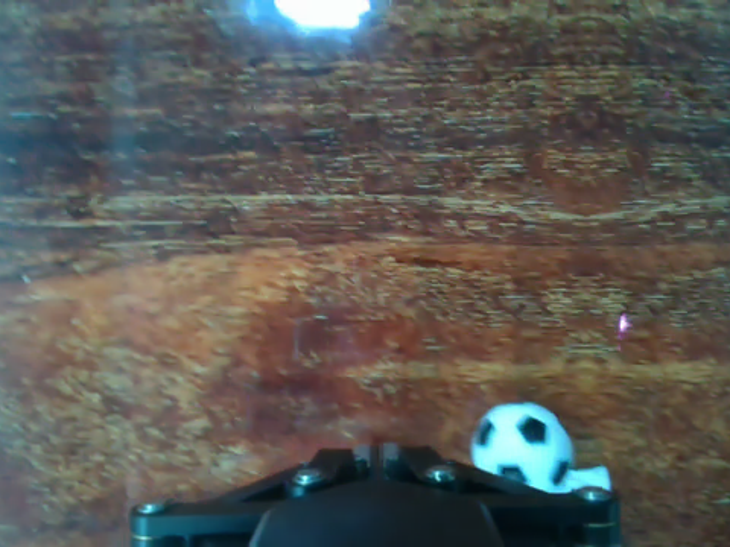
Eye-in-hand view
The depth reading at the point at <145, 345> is 26.7 centimeters.
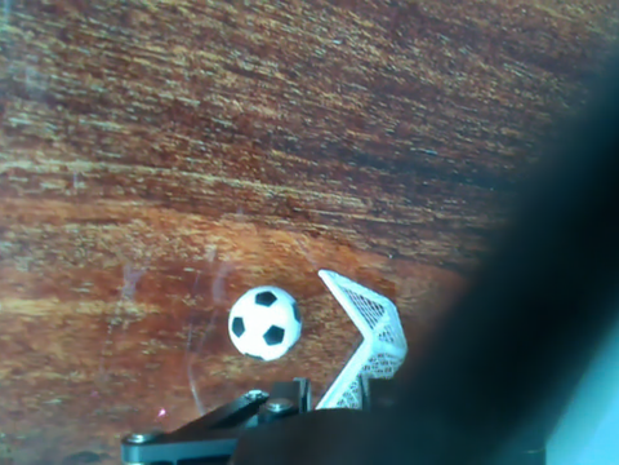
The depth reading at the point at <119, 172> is 25.0 centimeters.
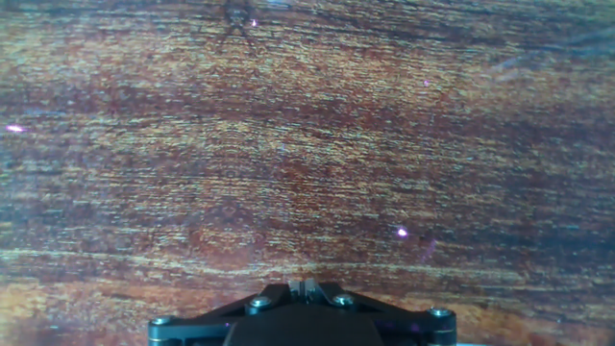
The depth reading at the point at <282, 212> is 26.9 centimeters.
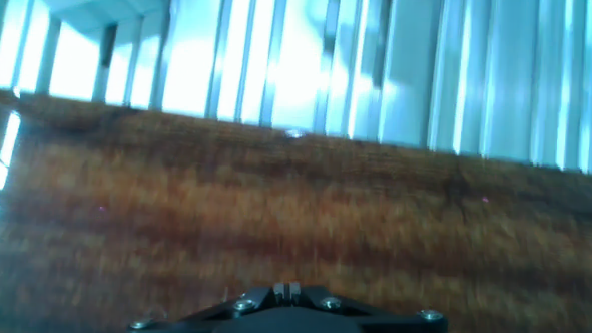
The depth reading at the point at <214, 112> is 32.6 centimeters.
